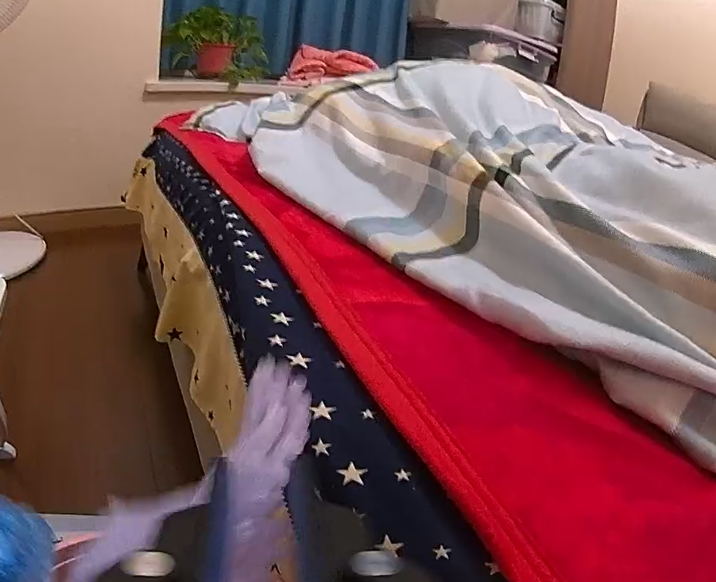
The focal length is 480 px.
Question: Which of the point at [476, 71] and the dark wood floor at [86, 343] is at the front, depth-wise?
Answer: the point at [476, 71]

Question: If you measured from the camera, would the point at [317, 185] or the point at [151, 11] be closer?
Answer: the point at [317, 185]

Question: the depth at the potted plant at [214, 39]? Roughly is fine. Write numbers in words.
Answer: one hundred fifty-four centimetres

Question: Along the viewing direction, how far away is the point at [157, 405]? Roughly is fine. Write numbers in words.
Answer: eighty-three centimetres

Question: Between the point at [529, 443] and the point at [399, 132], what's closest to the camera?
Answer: the point at [529, 443]

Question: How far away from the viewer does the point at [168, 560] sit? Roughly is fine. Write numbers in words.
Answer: seven centimetres

